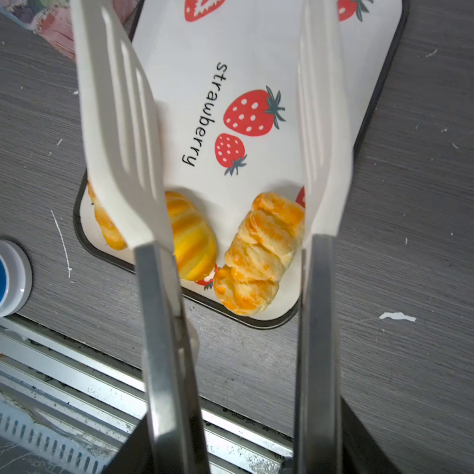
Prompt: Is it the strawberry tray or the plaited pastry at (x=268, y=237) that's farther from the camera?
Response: The strawberry tray

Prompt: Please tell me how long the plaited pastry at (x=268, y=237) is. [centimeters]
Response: 10.6cm

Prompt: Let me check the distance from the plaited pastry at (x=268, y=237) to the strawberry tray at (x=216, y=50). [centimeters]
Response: 20.4cm

